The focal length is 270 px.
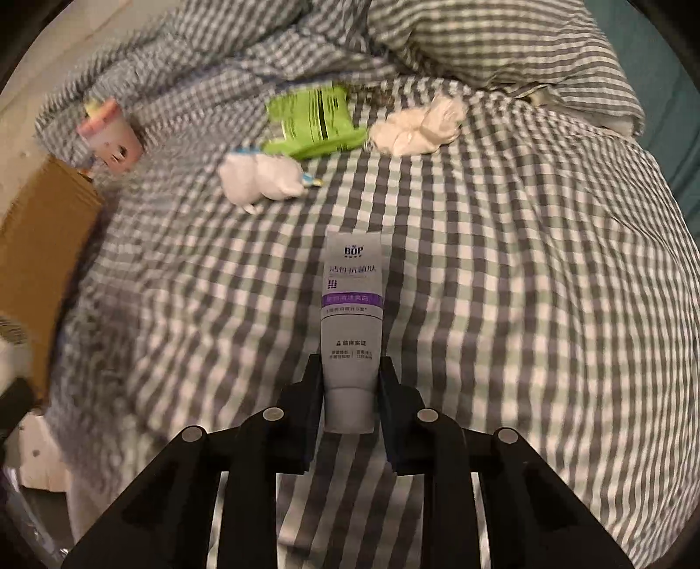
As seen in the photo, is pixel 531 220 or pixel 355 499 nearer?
pixel 355 499

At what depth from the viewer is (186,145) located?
29.2cm

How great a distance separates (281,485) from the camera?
11.9 cm

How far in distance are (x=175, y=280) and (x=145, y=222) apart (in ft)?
0.390

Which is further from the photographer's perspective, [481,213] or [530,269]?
[481,213]

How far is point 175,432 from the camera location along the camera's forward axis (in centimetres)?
13.5

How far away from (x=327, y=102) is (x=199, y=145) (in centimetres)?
18.8

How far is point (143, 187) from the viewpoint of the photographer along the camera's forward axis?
0.264 m

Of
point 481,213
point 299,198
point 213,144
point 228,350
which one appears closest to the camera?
point 228,350

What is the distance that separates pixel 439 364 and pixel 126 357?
9.61 inches

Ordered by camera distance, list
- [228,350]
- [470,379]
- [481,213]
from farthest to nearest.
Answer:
[481,213] > [228,350] > [470,379]

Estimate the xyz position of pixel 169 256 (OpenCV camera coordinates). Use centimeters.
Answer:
(-16.5, -3.4, 20.4)

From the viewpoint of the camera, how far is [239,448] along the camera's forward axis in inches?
2.39

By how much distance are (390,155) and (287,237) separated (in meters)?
0.121

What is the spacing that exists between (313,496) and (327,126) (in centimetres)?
27.9

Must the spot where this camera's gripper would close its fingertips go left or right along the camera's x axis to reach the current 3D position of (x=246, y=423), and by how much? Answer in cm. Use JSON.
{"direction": "left", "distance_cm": 3.3}

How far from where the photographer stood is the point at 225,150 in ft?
0.863

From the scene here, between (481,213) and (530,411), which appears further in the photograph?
(481,213)

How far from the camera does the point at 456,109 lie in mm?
192

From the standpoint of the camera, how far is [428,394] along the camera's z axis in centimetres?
14.0

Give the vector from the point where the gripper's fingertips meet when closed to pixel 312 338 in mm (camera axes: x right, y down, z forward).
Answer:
(-24, -9, 32)

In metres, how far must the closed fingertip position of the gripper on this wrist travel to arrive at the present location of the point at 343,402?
0.022

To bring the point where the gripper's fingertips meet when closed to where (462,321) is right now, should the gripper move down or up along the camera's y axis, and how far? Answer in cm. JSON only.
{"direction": "up", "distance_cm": 2.0}

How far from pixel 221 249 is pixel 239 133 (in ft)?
0.609

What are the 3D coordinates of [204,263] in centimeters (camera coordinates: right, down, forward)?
(-11.7, -2.4, 19.3)

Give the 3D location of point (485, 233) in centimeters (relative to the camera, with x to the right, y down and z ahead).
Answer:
(9.8, -4.4, 17.5)

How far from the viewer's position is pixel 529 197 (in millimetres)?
180
